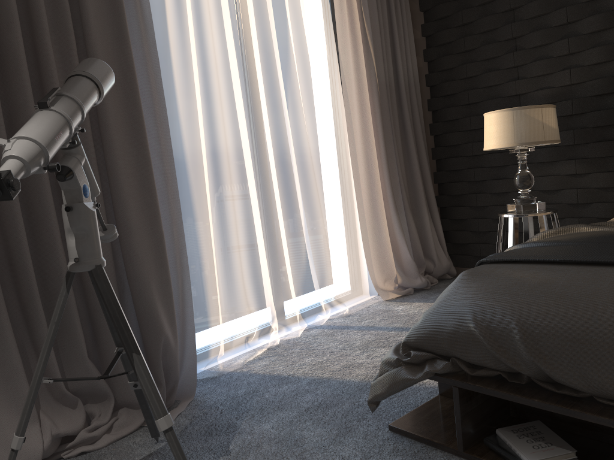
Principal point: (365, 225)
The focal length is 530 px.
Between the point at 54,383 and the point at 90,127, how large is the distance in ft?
3.29

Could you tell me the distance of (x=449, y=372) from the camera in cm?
171

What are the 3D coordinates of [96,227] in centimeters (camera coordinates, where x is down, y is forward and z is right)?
(1, 156, -80)

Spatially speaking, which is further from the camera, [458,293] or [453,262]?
[453,262]

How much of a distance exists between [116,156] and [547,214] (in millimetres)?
2343

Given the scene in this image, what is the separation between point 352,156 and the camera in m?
3.71

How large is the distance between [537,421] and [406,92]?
121 inches

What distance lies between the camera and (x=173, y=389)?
90.4 inches

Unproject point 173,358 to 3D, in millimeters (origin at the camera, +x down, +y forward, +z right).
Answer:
(573, 2259, -821)

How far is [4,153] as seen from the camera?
1.26 meters

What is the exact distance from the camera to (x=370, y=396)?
6.14 feet

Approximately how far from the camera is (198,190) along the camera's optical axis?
2.65 m

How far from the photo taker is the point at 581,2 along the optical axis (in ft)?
11.1

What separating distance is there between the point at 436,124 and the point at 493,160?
0.61 m

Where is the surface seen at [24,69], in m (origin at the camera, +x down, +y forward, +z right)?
(-0.57, 1.94, -1.25)

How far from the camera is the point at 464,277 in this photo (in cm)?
183

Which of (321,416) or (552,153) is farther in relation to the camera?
(552,153)

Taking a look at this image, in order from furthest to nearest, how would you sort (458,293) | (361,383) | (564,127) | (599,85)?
(564,127), (599,85), (361,383), (458,293)

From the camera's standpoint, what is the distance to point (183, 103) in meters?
2.62

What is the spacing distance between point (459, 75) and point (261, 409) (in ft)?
9.66

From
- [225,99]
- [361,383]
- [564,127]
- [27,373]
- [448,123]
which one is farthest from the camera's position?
[448,123]

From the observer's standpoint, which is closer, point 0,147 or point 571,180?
point 0,147

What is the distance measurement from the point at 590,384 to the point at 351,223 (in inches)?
97.0
